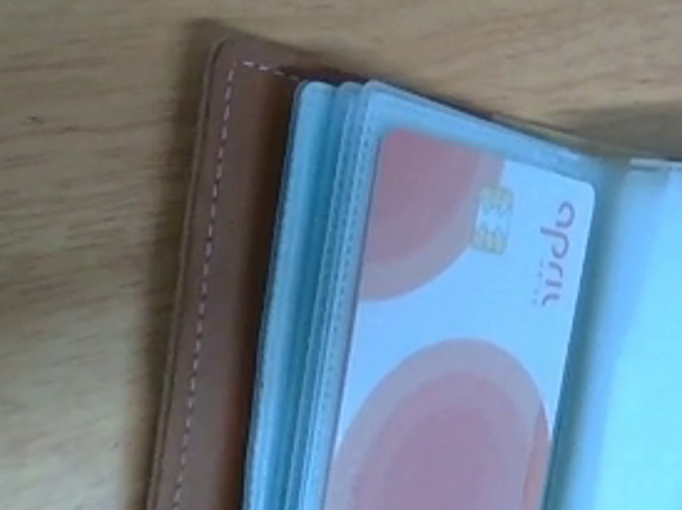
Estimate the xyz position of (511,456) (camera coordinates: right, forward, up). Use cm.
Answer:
(3.2, 17.7, -3.7)

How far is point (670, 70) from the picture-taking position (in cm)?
21.3

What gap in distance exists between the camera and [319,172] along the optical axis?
0.153 meters

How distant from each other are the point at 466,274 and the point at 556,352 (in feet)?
0.093

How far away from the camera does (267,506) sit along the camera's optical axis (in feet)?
0.501

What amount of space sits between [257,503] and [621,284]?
80 millimetres

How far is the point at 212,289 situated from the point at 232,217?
1.2 cm

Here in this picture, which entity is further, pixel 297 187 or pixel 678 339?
pixel 678 339

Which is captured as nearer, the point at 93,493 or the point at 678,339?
the point at 93,493

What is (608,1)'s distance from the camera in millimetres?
201

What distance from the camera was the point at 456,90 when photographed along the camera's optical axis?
182 millimetres

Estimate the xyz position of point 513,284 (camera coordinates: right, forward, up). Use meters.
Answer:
(0.031, 0.174, -0.006)

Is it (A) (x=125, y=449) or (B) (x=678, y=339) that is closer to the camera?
(A) (x=125, y=449)

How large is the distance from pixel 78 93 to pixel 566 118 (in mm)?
98

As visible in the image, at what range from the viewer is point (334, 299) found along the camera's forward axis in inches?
5.97

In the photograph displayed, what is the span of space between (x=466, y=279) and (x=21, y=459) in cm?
7.8

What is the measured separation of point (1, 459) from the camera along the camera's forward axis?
14.1cm

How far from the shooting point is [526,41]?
0.624 feet

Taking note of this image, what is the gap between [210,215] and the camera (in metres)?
0.151

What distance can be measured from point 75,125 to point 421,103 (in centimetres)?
5.4

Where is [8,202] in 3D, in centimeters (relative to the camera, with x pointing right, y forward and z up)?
(-4.7, 14.0, 0.7)
